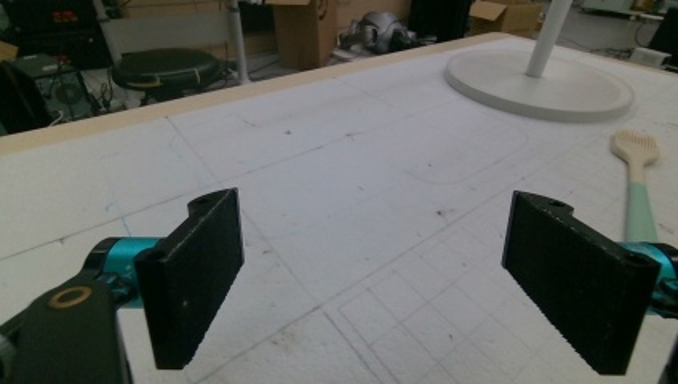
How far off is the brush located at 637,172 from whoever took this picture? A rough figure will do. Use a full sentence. The estimated depth of the brush located at 637,172 from the camera is 27 centimetres.
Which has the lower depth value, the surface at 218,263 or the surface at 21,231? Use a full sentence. Comparing how far the surface at 218,263 and the surface at 21,231 are from the camera, the nearer is the surface at 218,263.
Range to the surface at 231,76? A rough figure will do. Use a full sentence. The distance between the lens and the surface at 231,76 is 210 centimetres.
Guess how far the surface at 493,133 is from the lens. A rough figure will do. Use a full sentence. From where the picture was taken, the surface at 493,133 is about 33 centimetres away.
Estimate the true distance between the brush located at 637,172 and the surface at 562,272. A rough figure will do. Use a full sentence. The segment joining the brush located at 637,172 and the surface at 562,272 has a length of 27 centimetres.
